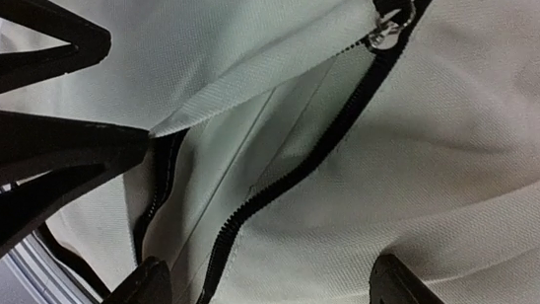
Is the black zipper located at (384, 61) lost if only the right half of the frame is kept? Answer: No
Which way should I slide the crop box to centre the bag located at (354, 96), left or right? Answer: Right
